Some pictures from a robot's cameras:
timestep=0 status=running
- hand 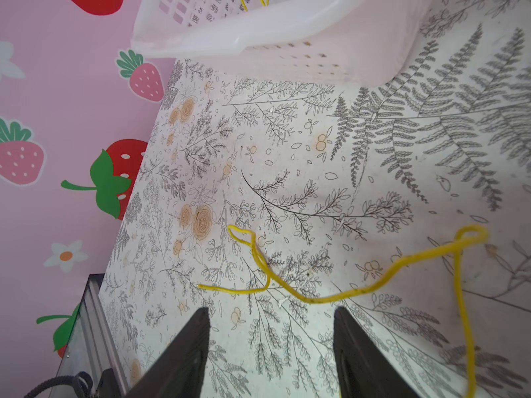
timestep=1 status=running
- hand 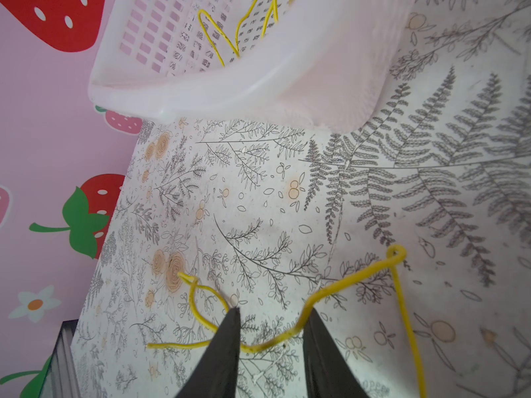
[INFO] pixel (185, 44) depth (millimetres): 237
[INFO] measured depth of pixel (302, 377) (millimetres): 134
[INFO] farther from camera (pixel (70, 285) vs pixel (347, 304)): pixel (70, 285)
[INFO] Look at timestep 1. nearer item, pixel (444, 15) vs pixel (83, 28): pixel (444, 15)
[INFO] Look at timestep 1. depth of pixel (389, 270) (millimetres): 116
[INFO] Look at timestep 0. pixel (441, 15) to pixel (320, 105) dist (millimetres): 91
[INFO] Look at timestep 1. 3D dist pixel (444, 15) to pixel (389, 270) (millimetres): 137
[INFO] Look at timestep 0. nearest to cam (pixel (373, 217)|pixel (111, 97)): pixel (373, 217)
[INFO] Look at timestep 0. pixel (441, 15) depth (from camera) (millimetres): 138
